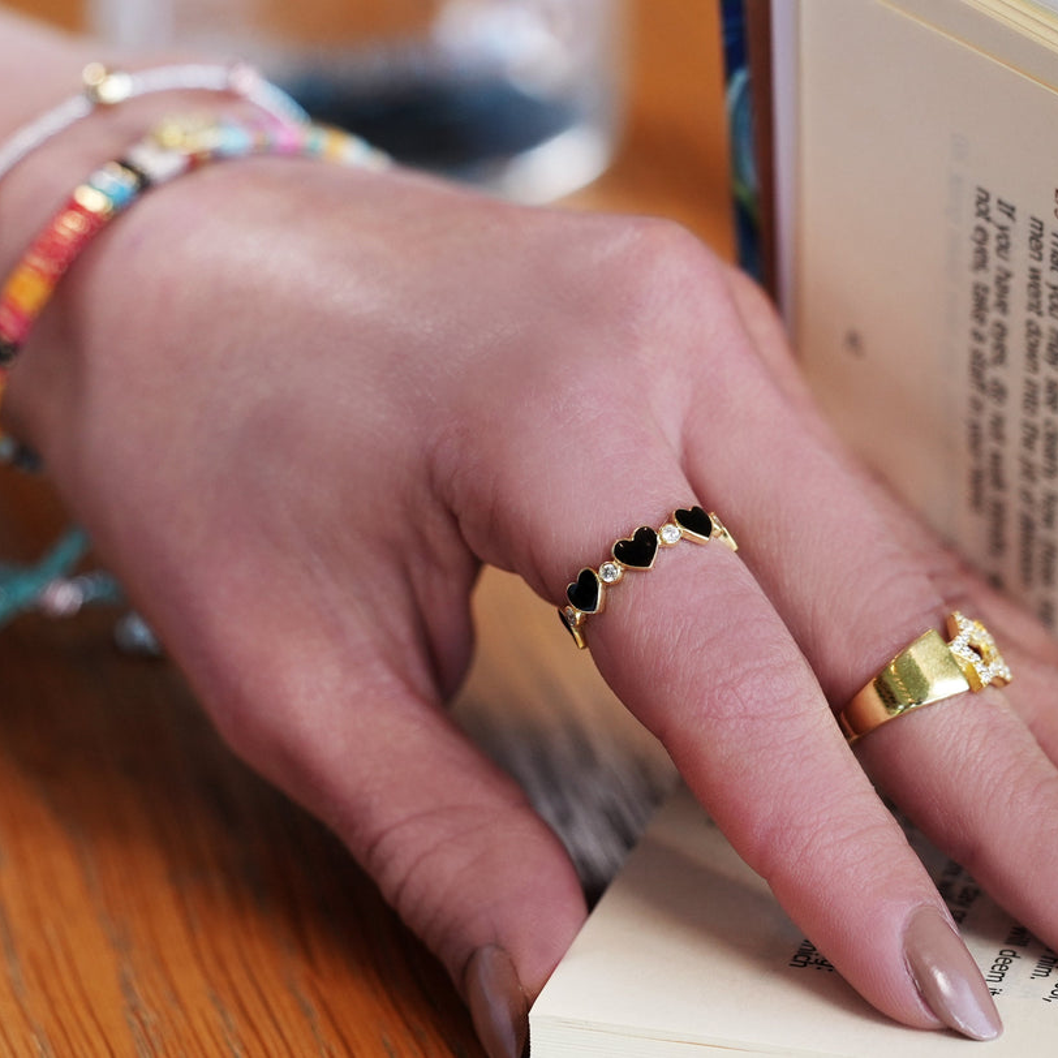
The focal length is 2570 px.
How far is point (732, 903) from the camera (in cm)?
26.7
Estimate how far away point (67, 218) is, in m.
0.31
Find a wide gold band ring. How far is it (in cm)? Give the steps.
Position in the image: (928, 676)
Opposite edges: (839, 722), (993, 643)
Size in pixels = sqrt((993 - 839)**2 + (722 - 643)**2) = 173 px
Physical size ~ 1.8 cm
Depth = focal length * physical size / size in pixels = 2570 * 1.8 / 173 = 26.7 cm
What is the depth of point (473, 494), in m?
0.27
